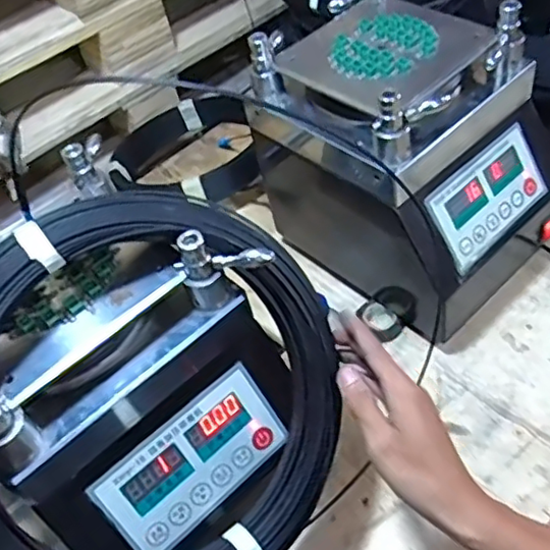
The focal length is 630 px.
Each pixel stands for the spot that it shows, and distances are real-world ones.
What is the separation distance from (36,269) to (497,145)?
1.535 feet

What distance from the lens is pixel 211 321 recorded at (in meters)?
0.50

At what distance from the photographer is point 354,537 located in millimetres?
600

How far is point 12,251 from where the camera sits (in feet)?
1.41

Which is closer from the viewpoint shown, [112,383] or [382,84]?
[112,383]

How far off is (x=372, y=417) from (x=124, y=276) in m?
0.22

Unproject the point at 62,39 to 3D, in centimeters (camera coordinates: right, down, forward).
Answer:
(-31.1, -34.7, 94.1)

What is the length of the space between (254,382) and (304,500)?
10.3 cm

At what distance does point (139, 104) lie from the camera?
106.3cm

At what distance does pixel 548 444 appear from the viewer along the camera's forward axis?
0.62m

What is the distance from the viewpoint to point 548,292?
2.403 ft

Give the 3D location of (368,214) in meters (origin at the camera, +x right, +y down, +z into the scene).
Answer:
(0.103, -0.066, 0.685)

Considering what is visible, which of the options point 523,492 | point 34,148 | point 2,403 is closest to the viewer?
point 2,403

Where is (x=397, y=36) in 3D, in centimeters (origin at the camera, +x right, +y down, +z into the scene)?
(12.5, -24.3, 63.5)

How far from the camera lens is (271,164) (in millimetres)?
734

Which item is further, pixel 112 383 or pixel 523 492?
pixel 523 492

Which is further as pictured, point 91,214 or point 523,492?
point 523,492

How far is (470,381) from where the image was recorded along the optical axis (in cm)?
68.0

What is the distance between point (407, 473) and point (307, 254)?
43.6 centimetres

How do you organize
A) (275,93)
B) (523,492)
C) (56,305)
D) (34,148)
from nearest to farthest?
(56,305) → (523,492) → (275,93) → (34,148)

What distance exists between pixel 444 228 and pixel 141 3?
0.64m

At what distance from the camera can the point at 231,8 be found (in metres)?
1.15

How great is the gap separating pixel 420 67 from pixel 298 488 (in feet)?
1.32
